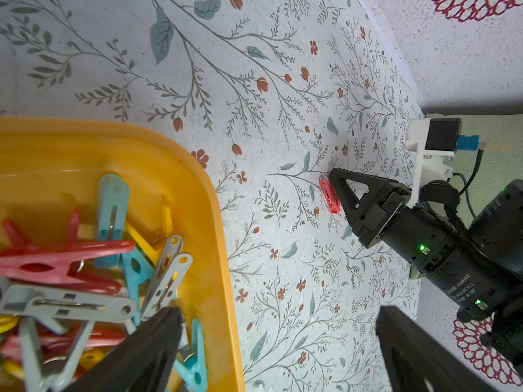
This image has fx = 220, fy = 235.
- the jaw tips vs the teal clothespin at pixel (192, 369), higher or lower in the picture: higher
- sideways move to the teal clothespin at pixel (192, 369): 0.07 metres to the left
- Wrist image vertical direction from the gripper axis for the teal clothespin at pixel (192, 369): down
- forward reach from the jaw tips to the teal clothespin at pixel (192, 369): 0.03 metres
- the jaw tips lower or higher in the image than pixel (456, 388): higher
